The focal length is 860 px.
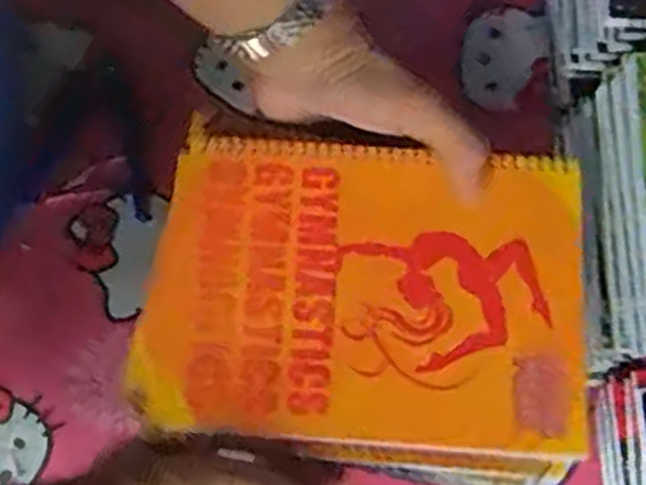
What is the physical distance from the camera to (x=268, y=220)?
1.414 feet

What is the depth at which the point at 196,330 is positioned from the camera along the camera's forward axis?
1.357ft

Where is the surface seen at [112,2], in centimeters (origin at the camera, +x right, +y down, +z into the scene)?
(-14.3, -16.4, 57.8)

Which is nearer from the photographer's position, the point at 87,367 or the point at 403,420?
the point at 403,420

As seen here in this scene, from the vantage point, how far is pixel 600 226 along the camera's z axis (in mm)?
484

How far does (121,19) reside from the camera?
22.82 inches

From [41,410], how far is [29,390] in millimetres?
15

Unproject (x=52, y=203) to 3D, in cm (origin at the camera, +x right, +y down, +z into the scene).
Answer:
(-17.2, -2.5, 53.8)

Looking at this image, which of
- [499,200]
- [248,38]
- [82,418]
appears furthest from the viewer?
[82,418]

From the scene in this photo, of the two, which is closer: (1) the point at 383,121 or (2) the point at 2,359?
(1) the point at 383,121

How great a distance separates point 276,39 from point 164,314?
14.2cm

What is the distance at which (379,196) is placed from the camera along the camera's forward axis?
0.434 meters

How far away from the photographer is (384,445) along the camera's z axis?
40.2 cm

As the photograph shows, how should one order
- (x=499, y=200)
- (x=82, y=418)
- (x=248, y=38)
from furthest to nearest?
1. (x=82, y=418)
2. (x=499, y=200)
3. (x=248, y=38)

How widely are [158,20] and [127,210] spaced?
0.451 ft

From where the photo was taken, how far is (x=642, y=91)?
454 mm

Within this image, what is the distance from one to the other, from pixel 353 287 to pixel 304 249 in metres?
0.031

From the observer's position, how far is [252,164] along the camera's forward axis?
43.6 centimetres

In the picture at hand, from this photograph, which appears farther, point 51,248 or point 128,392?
point 51,248

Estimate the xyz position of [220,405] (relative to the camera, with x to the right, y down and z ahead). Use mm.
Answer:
(-48, 77, 403)

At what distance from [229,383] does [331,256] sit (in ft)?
0.263

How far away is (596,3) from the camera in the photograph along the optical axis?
485 mm

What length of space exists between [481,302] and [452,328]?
0.019 metres
